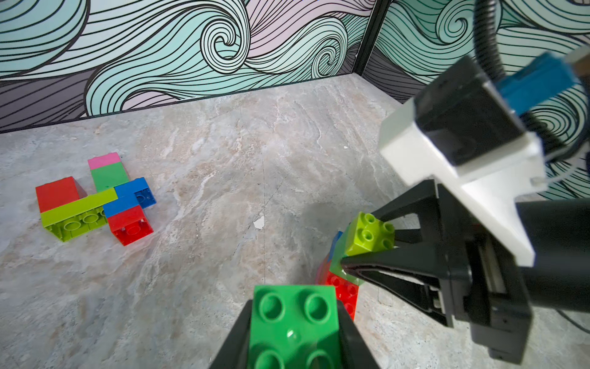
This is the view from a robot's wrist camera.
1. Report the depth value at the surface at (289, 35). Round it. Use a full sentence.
Along the camera's viewing axis, the surface at (289, 35) is 21 in out.
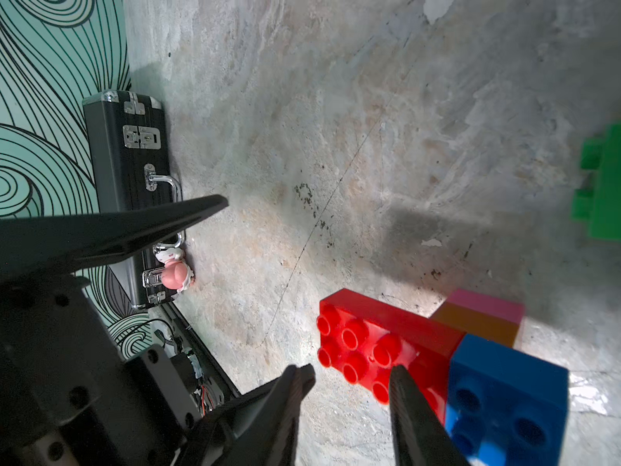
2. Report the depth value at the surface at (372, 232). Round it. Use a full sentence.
Along the camera's viewing axis, the surface at (372, 232) is 7 in out.
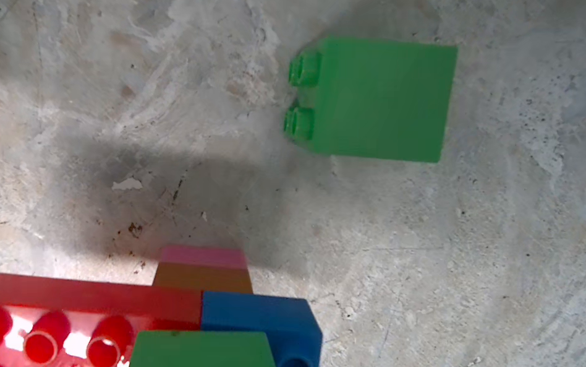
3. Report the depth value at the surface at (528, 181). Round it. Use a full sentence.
Along the camera's viewing axis, the surface at (528, 181) is 7 in out.
